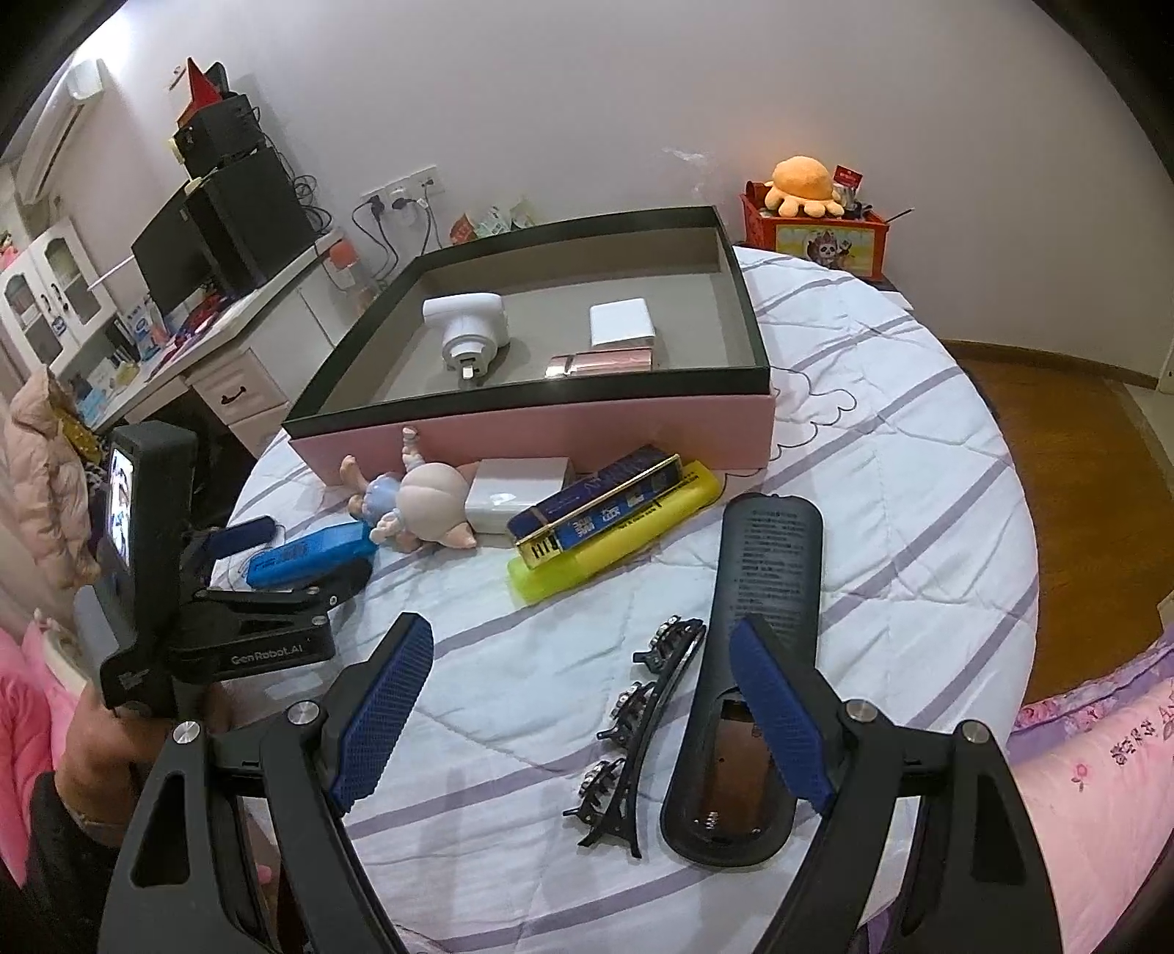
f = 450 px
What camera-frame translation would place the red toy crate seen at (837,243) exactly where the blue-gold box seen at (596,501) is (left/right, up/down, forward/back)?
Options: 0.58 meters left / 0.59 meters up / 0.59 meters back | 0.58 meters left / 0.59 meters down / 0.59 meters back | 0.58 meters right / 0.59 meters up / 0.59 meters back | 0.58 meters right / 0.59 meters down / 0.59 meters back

0.58 meters left / 0.59 meters down / 0.59 meters back

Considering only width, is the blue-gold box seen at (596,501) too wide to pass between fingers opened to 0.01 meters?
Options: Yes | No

Yes

